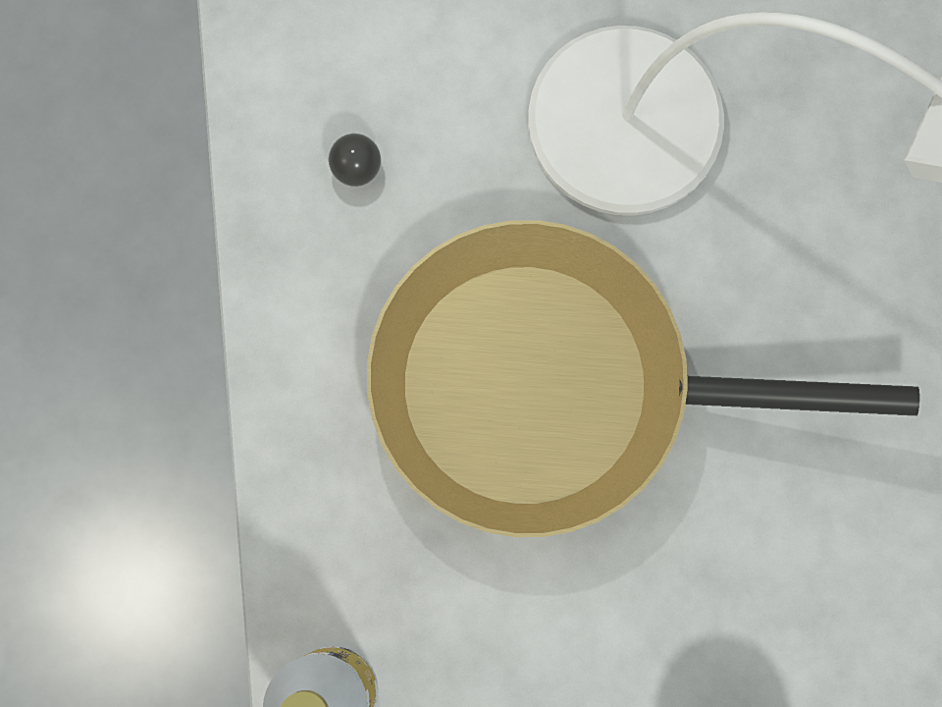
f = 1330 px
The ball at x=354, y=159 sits 102.7 cm from the camera.
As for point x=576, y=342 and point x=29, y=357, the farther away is point x=29, y=357.
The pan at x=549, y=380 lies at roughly 103.6 cm from the camera.
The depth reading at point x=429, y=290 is 103.1 cm.
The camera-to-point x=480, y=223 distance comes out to 106.1 cm.
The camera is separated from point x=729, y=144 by 107.4 cm.
